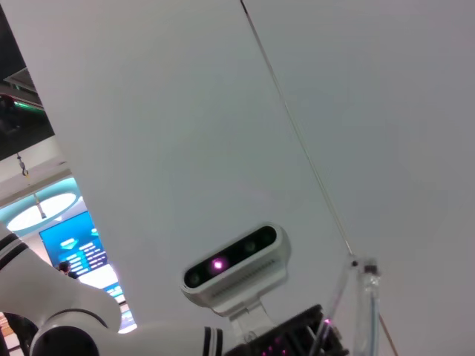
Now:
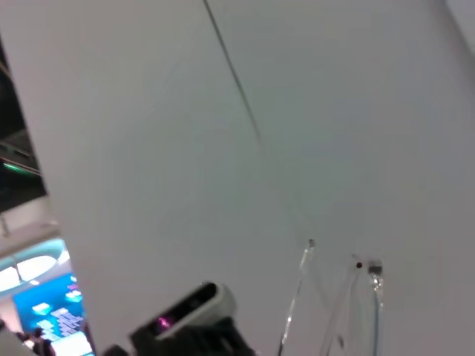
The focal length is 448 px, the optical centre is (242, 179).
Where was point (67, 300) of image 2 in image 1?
[93, 235]
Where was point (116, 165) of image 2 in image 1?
[116, 96]
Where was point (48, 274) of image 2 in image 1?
[69, 211]
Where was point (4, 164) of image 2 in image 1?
[15, 102]
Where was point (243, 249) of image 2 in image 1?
[253, 177]
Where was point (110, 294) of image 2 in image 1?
[123, 227]
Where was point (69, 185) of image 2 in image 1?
[71, 120]
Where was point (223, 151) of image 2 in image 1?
[226, 75]
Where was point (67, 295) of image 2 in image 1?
[93, 231]
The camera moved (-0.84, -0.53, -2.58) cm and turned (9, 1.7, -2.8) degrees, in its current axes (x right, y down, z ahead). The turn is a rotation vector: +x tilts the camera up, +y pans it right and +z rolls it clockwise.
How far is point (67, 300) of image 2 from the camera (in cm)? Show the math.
Same point in image 1: (93, 235)
Lens distortion: small
Corrected for the turn = (93, 235) rotated by (-9, -1.7, 2.8) degrees = (69, 301)
Shift in x = 69 - 67 = 2 px, too small to triangulate
Estimated depth ~ 481.5 cm
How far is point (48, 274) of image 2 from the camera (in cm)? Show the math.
Same point in image 1: (69, 211)
Lens distortion: small
Corrected for the turn = (69, 211) rotated by (-9, -1.7, 2.8) degrees = (46, 275)
Shift in x = 46 - 48 = -2 px, too small to triangulate
Estimated depth ~ 470.8 cm
